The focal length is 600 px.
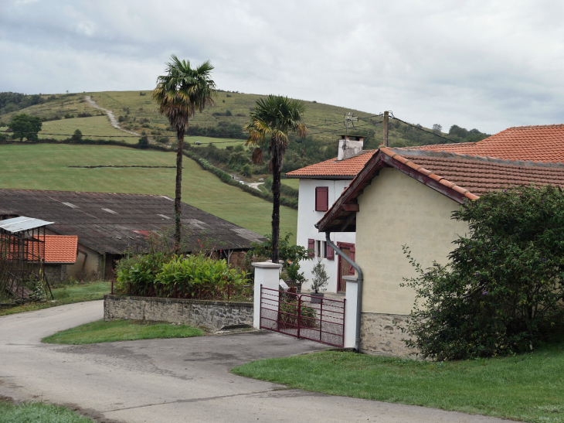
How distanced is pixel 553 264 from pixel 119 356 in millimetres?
9556

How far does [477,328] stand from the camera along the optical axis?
9.73m

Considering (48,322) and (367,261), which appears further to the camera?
(48,322)

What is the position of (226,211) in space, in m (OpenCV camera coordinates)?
(-5.92, 0.00, 64.12)

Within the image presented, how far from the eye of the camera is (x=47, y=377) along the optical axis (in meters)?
10.8

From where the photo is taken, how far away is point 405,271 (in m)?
11.9

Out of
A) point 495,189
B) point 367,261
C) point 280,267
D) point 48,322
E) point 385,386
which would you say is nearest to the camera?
point 385,386

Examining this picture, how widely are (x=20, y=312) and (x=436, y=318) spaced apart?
21.9m

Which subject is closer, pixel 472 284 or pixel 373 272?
pixel 472 284

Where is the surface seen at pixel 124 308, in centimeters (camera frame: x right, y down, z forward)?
(-561, 346, 2125)

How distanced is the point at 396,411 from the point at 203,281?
12.0 metres

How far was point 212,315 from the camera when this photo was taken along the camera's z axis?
1764cm

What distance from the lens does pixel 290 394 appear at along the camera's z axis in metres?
8.90

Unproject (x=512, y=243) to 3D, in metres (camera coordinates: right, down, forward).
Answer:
(3.50, 0.48, 9.07)

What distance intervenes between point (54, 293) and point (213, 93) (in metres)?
12.9

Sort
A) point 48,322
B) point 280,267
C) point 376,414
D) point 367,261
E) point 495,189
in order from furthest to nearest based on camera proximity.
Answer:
point 48,322, point 280,267, point 367,261, point 495,189, point 376,414

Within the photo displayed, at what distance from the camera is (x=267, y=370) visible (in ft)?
35.6

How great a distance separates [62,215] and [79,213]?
168 cm

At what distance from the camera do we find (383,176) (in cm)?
1238

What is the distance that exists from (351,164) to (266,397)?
83.9 feet

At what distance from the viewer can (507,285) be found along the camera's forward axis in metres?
9.05

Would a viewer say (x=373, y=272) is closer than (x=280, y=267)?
Yes

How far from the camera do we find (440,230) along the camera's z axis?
11.2 metres
